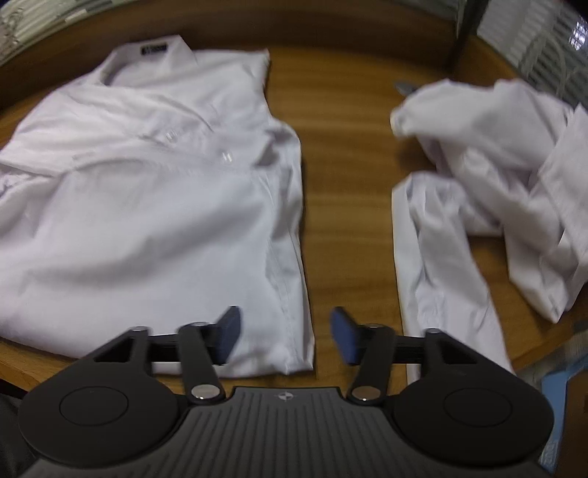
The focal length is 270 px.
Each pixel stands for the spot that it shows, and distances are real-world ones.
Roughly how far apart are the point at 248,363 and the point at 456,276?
192mm

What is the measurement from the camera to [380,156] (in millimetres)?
316

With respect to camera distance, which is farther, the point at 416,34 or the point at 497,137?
the point at 416,34

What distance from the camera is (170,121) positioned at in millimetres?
292

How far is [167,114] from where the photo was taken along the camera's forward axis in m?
0.30

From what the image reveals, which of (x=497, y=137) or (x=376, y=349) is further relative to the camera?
(x=497, y=137)

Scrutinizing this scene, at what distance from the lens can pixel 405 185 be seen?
0.903ft

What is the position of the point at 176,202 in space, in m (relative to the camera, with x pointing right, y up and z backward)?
(-0.103, 0.040, -0.248)

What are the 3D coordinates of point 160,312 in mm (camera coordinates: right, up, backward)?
(-99, -55, -199)

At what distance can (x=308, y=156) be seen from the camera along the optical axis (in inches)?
12.12

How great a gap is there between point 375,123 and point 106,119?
39.3cm

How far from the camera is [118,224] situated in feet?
0.77

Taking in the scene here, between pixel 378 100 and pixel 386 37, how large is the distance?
194mm

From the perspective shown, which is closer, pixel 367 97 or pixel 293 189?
pixel 293 189

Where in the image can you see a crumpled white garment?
[515,177]

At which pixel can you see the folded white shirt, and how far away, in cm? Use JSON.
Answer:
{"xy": [147, 191], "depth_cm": 25.2}

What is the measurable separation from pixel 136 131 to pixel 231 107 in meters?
0.13

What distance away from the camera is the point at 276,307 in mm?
206

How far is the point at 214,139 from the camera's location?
283 millimetres
